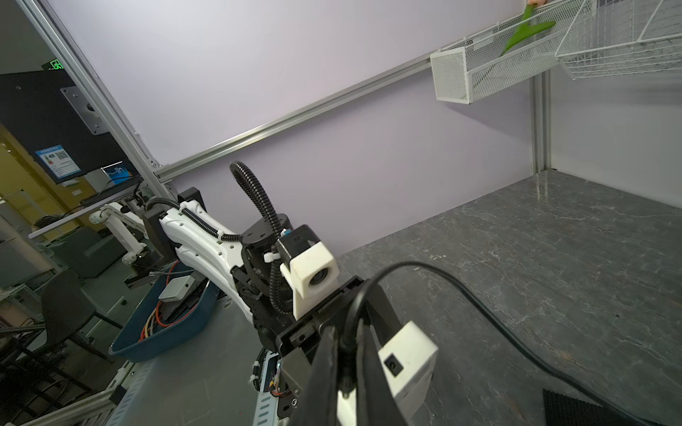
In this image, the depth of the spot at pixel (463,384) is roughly 34.3 centimetres.
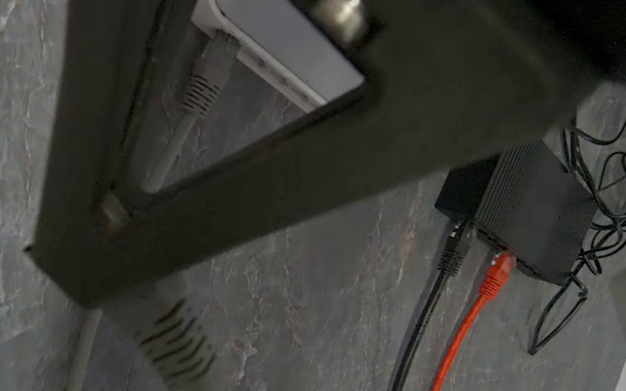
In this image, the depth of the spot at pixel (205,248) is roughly 7.6 centimetres.
